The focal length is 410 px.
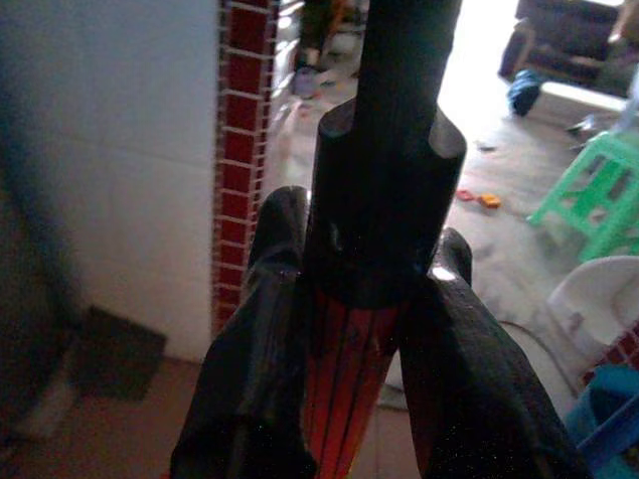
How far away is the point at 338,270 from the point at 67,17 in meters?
0.621

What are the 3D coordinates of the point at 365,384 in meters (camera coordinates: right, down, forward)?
(0.010, 0.032, 0.091)

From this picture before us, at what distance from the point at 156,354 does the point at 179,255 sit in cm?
28.3

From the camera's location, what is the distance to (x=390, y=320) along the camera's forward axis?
0.253 ft

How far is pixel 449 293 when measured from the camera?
7.5 centimetres

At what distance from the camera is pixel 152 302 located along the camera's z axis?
2.727ft

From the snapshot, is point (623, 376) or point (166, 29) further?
point (623, 376)

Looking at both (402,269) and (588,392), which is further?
(588,392)

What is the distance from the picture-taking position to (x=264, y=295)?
0.070 metres

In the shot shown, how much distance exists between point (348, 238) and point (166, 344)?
3.048 ft

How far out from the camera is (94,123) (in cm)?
60.1

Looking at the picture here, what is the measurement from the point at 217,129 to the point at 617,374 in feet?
2.936

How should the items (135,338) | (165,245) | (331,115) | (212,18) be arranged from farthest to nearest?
(135,338) → (165,245) → (212,18) → (331,115)

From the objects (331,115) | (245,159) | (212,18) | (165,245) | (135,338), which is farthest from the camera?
(135,338)

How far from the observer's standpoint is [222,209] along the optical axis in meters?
0.644

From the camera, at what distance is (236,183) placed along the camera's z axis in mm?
612

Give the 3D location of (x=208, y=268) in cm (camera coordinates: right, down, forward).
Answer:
(-19.9, 5.1, 73.7)

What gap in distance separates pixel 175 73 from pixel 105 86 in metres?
0.111

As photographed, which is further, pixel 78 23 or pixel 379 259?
pixel 78 23

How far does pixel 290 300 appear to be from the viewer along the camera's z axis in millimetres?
70

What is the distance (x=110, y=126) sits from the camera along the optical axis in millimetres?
600

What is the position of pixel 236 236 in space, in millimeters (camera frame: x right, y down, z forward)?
(-135, -4, 671)

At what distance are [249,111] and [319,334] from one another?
50.6 cm
